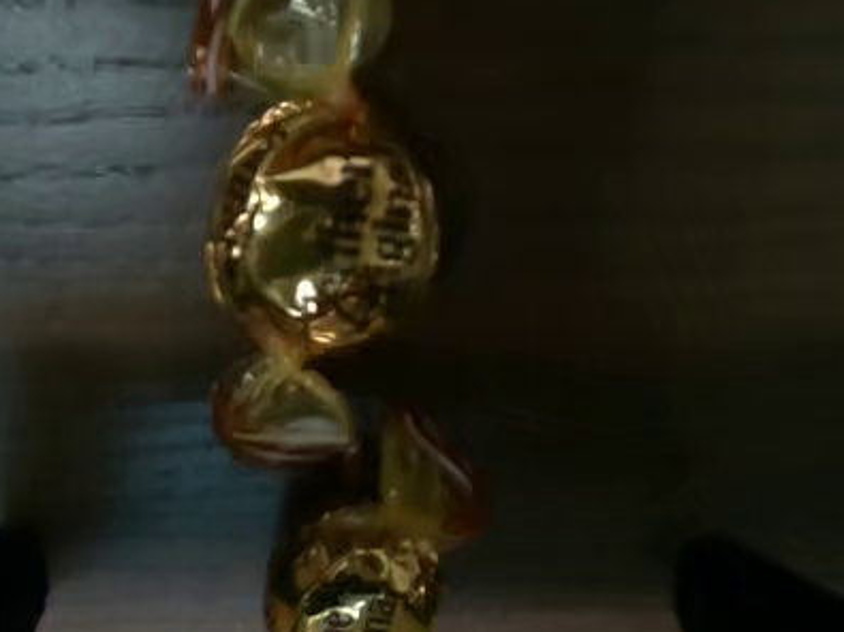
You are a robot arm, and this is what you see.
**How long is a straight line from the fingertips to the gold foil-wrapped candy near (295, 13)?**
~69 mm

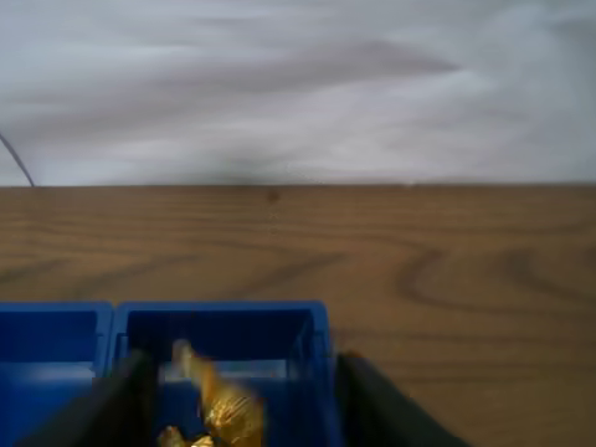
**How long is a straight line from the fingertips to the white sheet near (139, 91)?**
~179 mm

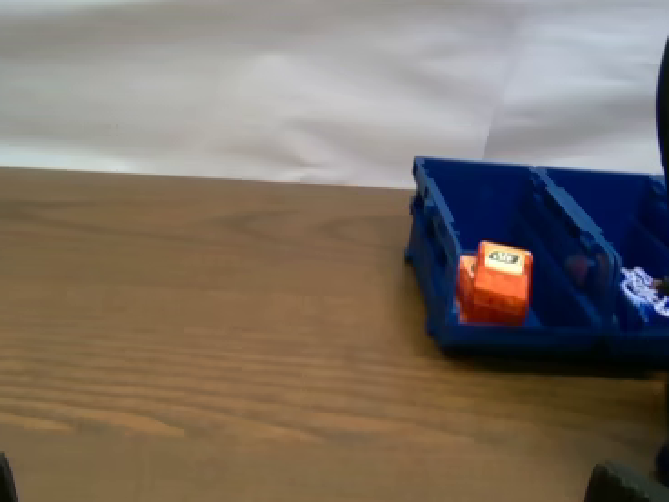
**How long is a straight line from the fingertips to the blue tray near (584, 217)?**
~368 mm

